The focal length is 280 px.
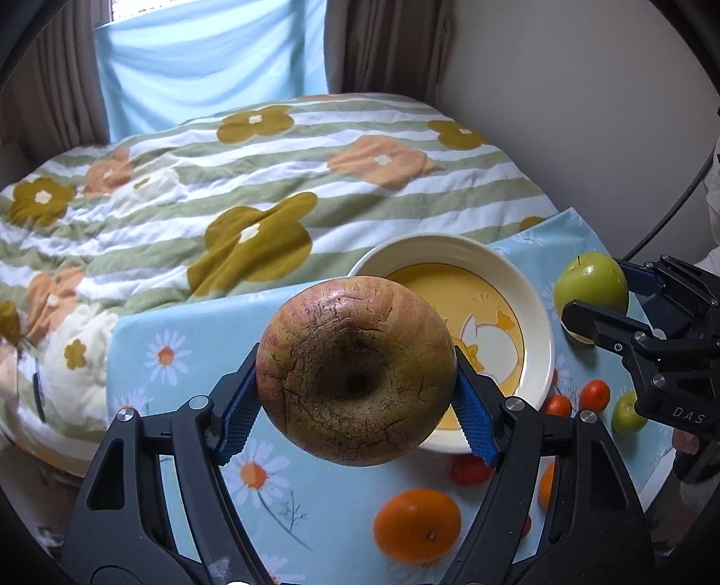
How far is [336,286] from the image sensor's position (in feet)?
0.292

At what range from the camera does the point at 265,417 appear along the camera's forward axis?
7.42 inches

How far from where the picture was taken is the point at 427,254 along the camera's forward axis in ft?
0.887

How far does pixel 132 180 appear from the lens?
61.5 cm

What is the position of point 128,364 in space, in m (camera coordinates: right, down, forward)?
(-0.221, 0.086, 0.188)

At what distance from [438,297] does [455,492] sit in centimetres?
18.0

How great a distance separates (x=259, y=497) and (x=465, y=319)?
0.774ft

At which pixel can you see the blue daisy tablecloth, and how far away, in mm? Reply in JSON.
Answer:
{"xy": [179, 323], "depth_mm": 222}

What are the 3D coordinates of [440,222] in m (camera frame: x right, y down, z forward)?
(0.184, -0.117, 0.599)

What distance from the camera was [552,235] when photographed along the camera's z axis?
359mm

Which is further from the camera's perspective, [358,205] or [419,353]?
[358,205]

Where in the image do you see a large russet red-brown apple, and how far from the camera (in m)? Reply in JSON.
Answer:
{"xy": [355, 370], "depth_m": 0.080}

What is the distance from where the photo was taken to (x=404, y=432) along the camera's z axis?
0.075m

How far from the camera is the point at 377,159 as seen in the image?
2.304 ft

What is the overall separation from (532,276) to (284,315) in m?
0.314

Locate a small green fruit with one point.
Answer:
(625, 411)

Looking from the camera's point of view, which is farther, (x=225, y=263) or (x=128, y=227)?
(x=128, y=227)

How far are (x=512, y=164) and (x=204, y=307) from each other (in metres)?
0.870

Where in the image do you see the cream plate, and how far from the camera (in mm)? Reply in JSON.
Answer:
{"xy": [537, 323], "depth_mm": 224}

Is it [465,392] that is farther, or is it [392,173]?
[392,173]

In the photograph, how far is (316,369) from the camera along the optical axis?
7.8cm
